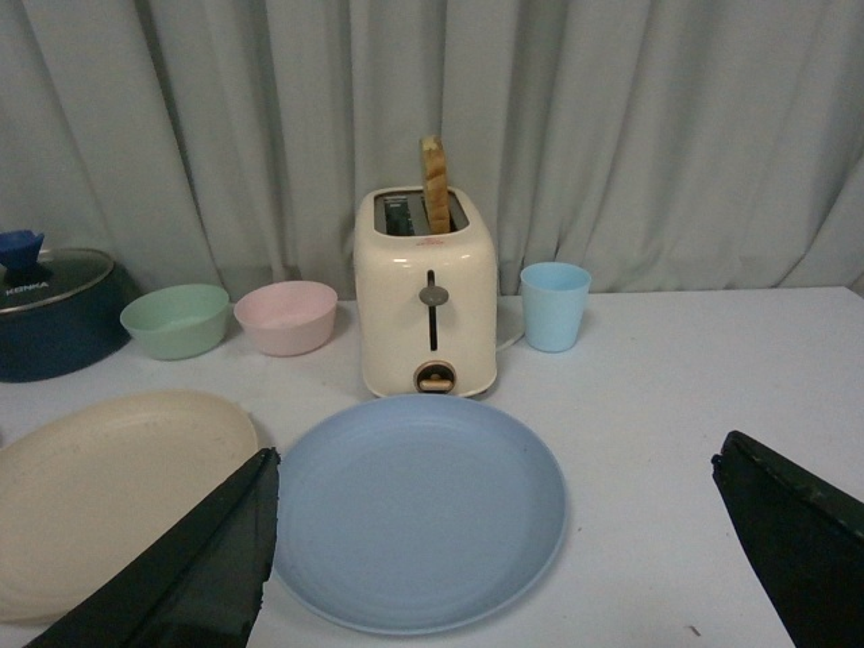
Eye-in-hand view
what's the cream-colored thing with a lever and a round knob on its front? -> a toaster
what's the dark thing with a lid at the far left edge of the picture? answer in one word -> pot
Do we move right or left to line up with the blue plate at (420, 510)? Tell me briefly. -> Left.
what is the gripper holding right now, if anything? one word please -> nothing
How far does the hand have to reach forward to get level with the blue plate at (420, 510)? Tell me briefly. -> Estimated 212mm.
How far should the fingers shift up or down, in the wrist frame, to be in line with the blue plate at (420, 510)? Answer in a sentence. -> Go 257mm down.
